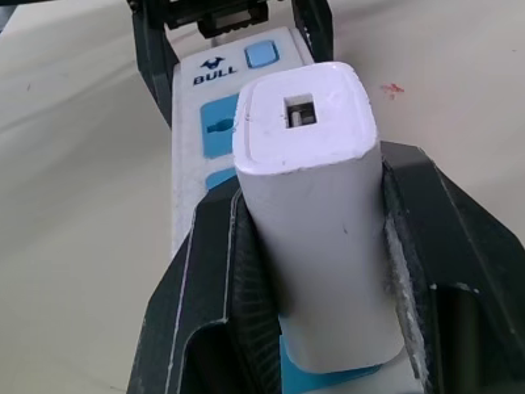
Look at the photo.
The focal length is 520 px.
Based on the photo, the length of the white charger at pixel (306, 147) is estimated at 55 mm.
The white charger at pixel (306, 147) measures 19 mm across.
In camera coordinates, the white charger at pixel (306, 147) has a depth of 76 mm.
